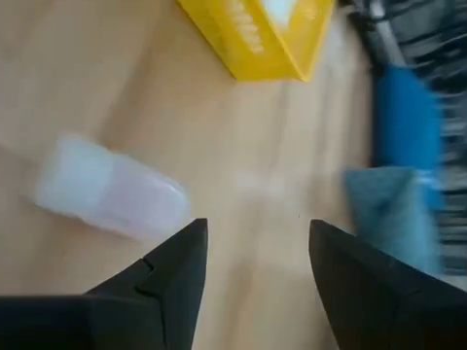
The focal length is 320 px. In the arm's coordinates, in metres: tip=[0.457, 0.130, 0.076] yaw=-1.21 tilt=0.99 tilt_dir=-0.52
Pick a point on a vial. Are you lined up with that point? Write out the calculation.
Vial: at (111, 198)
Spot straight below the gripper: (157, 232)
Gap right in the image ≈ -0.027 m
Gap up in the image ≈ 0.013 m
Image right, in the arm's axes = (cos(yaw), sin(yaw)) = (cos(-1.21), sin(-1.21)) = (0.353, -0.936)
Image up, in the arm's axes = (-sin(yaw), cos(yaw)) = (0.936, 0.353)
Move = gap right × image right + gap up × image up = -0.027 × (0.353, -0.936) + 0.013 × (0.936, 0.353) = (0.003, 0.030) m
Goal = tip + move = (0.457, 0.130) + (0.003, 0.030) = (0.460, 0.160) m
Distance to move = √(0.003² + 0.030²) = 0.030 m
Lined up (within 0.02 m)? 0.030 ≥ 0.02, so no
